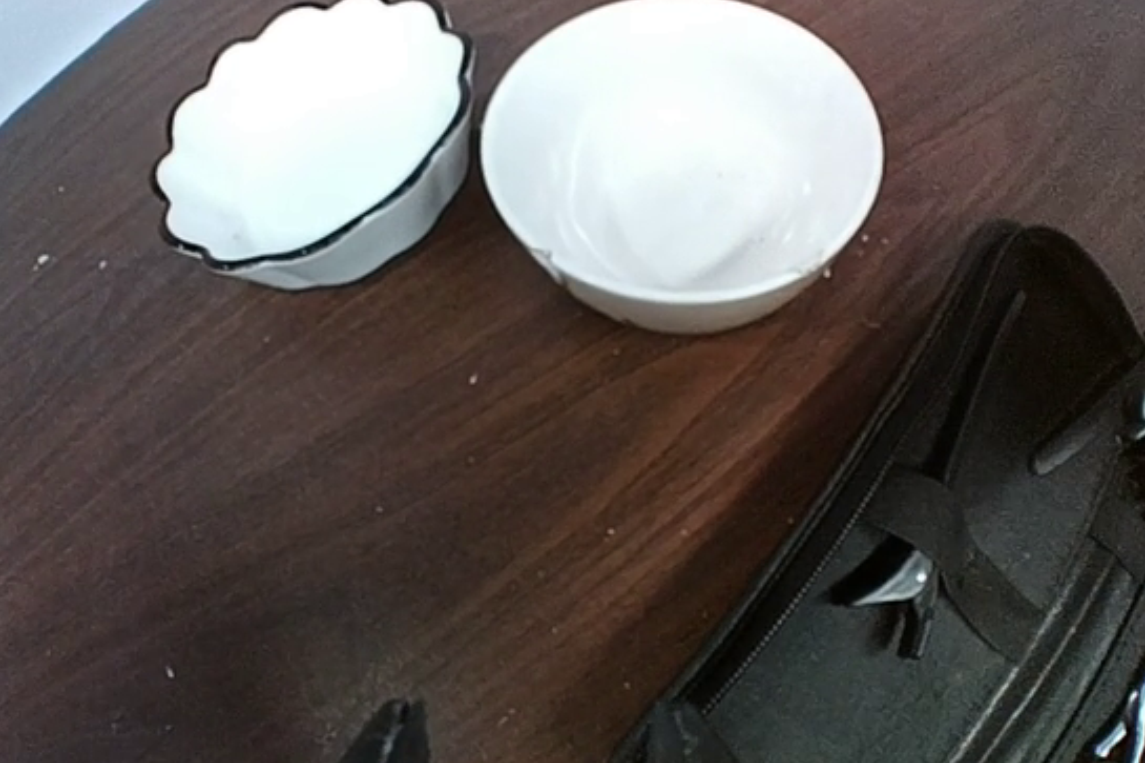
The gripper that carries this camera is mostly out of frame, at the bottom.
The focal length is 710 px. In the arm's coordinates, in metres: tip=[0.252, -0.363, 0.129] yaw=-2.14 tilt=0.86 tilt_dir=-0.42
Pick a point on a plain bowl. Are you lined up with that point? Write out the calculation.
Plain bowl: at (683, 143)
Spot straight below the gripper: (603, 700)
Error right in the picture ≈ 0.038 m
Error up in the picture ≈ 0.185 m
Picture right, in the arm's axes = (cos(yaw), sin(yaw)) = (cos(-2.14), sin(-2.14)) = (-0.539, -0.842)
Picture up, in the arm's axes = (-sin(yaw), cos(yaw)) = (0.842, -0.539)
Move = error right * picture right + error up * picture up = 0.038 * (-0.539, -0.842) + 0.185 * (0.842, -0.539) = (0.135, -0.132) m
Target = tip + move = (0.252, -0.363) + (0.135, -0.132) = (0.387, -0.495) m
Length of the move = sqrt(0.135^2 + (-0.132)^2) = 0.189 m
Lined up (within 0.02 m)? 0.189 >= 0.02, so no
